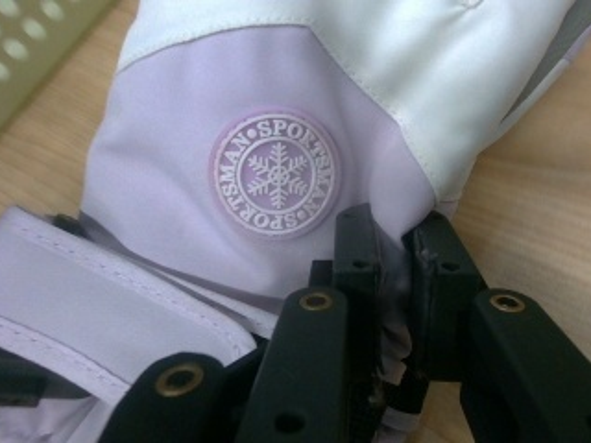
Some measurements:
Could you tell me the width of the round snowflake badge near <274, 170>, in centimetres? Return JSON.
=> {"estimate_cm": 2.5}
